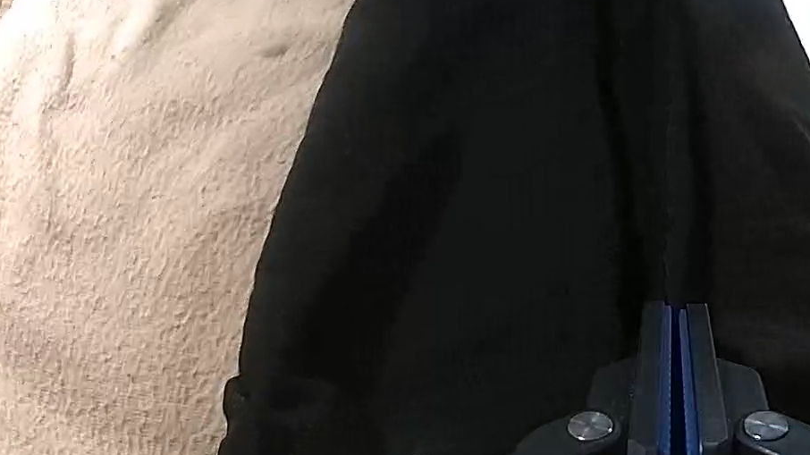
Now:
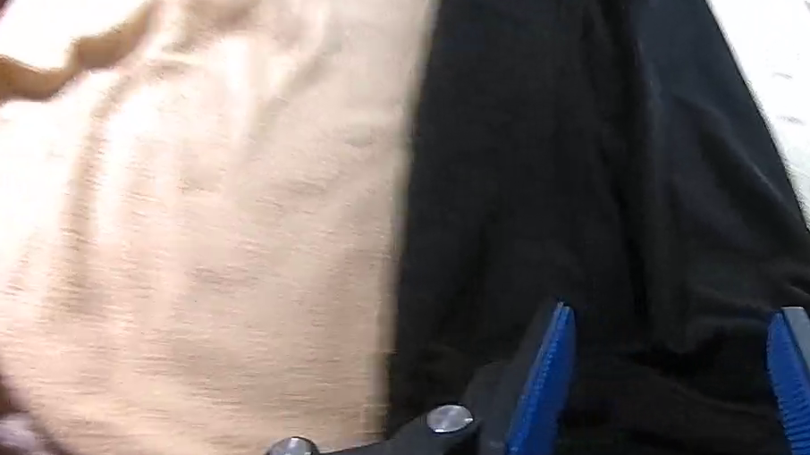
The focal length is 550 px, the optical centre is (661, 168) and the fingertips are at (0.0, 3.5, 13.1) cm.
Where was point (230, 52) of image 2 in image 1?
out of view
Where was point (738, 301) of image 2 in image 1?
[774, 312]
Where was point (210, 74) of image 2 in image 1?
out of view
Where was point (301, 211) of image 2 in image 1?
[177, 143]
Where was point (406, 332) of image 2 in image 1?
[254, 343]
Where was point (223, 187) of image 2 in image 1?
[93, 105]
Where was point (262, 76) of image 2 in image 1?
out of view
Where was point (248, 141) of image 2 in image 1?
[138, 45]
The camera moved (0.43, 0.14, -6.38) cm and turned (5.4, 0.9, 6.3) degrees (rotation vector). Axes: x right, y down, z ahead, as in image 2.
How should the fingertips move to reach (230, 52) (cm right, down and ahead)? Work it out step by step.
Same point in image 1: out of view, so can't triangulate
Depth by eye ≈ 17.2 cm
Right of the camera ≈ -17.9 cm
Down from the camera ≈ -4.8 cm
From the fingertips = (right, down, depth) - fingertips = (-17.9, -4.8, 17.2) - (0.0, 3.5, 13.1) = (-17.9, -8.3, 4.1) cm
Between the fingers? no
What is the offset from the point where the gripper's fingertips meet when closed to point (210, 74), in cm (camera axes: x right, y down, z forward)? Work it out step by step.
Same point in image 1: out of view, so can't triangulate
Depth by eye ≈ 16.1 cm
Right of the camera ≈ -18.0 cm
Down from the camera ≈ -3.7 cm
From the fingertips = (right, down, depth) - fingertips = (-18.0, -3.7, 16.1) - (0.0, 3.5, 13.1) = (-18.0, -7.2, 3.0) cm
Between the fingers? no
